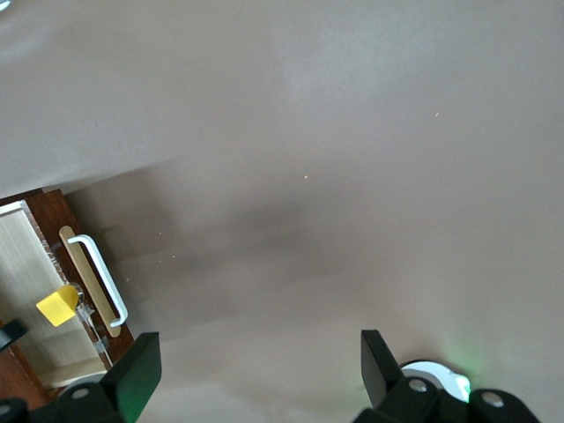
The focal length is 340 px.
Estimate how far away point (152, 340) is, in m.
0.148
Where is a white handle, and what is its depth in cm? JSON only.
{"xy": [85, 240], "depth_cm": 53.8}
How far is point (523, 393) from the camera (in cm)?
73.2
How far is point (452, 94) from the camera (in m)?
0.566
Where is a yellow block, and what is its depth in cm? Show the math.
Pixel: (57, 307)
Opposite edges: (53, 293), (70, 318)
Size in the image = √((70 - 53)² + (318 - 293)²) = 30 px
Physical size ≈ 4.9 cm
Depth = focal length × physical size / size in the image = 340 × 4.9 / 30 = 55.5 cm
